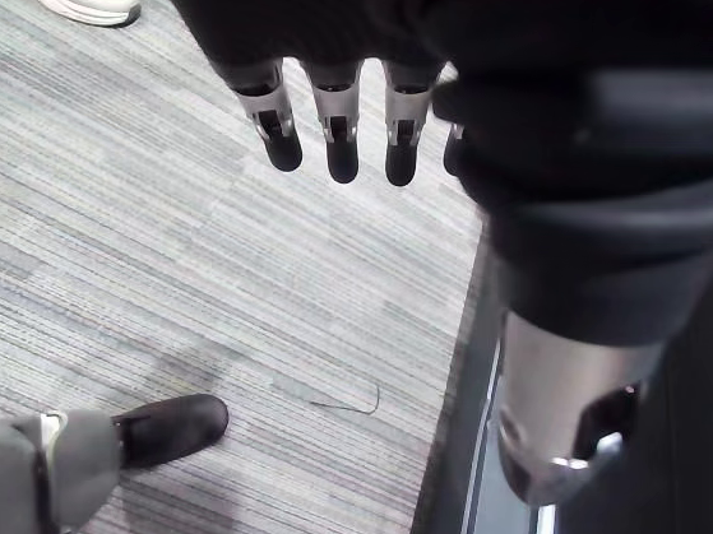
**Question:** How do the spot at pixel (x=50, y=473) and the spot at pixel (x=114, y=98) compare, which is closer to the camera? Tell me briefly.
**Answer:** The spot at pixel (x=50, y=473).

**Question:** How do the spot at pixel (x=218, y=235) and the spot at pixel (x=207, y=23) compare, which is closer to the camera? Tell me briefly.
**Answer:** The spot at pixel (x=207, y=23).

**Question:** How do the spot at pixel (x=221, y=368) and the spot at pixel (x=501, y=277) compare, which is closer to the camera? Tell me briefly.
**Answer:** The spot at pixel (x=501, y=277).

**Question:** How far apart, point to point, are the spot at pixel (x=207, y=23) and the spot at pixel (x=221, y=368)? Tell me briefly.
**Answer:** Just about 52.4 centimetres.

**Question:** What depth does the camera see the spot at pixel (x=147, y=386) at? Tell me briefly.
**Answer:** That's 51.5 centimetres.

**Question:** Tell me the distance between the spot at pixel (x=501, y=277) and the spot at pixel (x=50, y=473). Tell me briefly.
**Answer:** Around 37.4 centimetres.

